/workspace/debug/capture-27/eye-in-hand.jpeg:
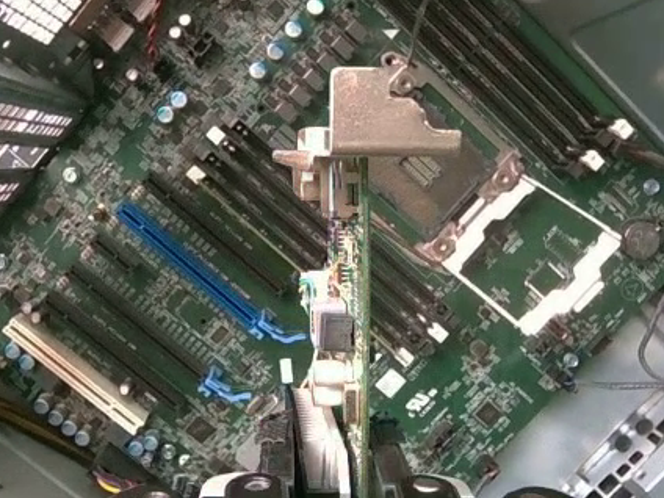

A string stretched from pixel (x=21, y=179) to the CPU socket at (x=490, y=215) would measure 23 cm.
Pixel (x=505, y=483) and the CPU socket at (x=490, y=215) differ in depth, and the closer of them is the CPU socket at (x=490, y=215).
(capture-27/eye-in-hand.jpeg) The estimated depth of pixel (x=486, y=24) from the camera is 31 cm.
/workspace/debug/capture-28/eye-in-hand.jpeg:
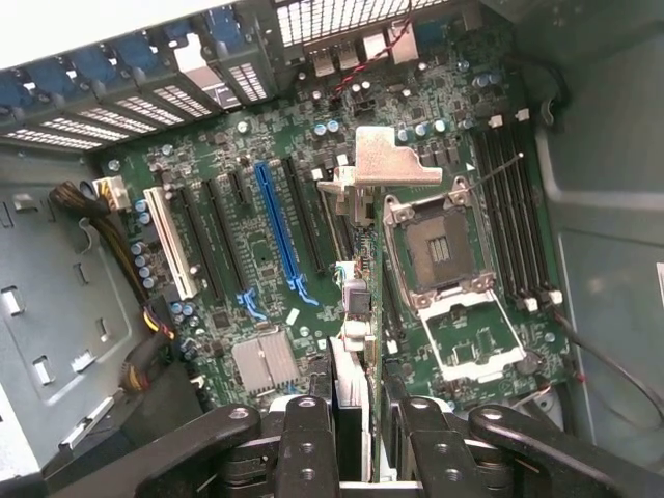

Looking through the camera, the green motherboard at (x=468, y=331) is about 34 cm away.
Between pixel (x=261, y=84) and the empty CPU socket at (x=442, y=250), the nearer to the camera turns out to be pixel (x=261, y=84).
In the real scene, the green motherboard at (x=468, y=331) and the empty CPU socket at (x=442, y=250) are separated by 7 cm, point to point.
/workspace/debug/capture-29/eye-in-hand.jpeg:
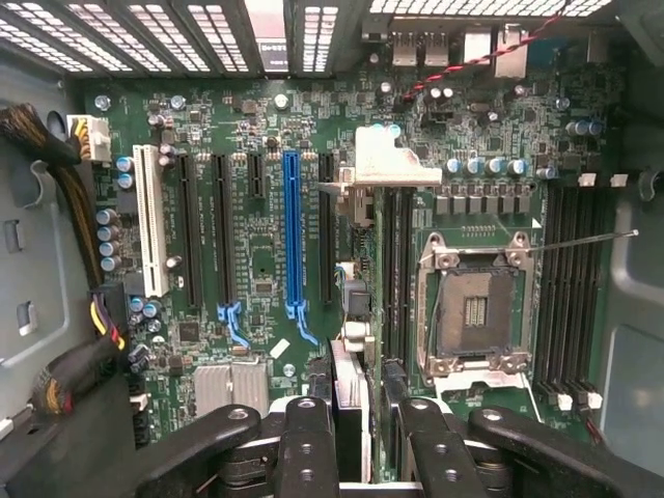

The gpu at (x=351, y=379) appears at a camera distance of 14 cm.
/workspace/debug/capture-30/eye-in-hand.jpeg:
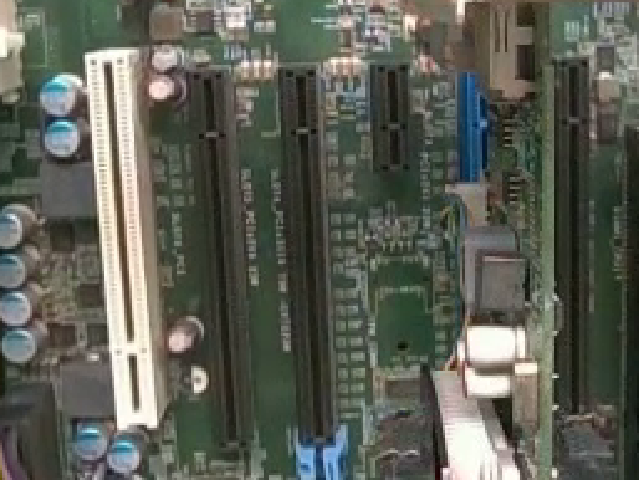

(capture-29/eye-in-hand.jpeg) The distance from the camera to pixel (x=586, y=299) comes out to 27 cm.
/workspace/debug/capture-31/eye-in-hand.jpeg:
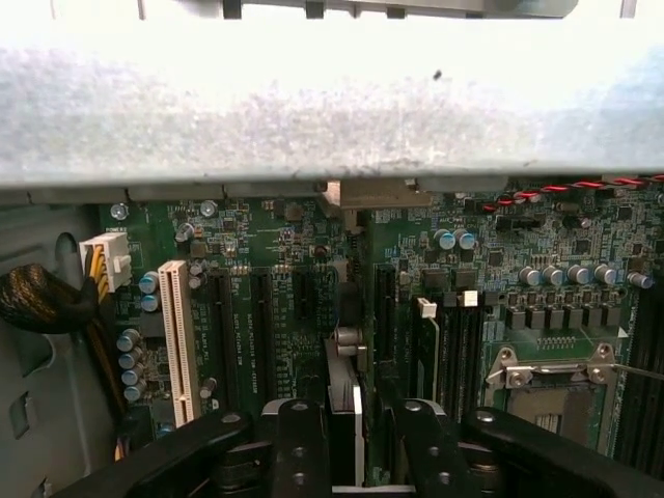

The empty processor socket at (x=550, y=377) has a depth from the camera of 22 cm.
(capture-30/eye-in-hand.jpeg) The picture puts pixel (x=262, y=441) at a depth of 25 cm.
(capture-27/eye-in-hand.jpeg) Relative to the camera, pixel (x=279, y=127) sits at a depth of 31 cm.
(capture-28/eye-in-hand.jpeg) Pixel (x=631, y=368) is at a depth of 28 cm.
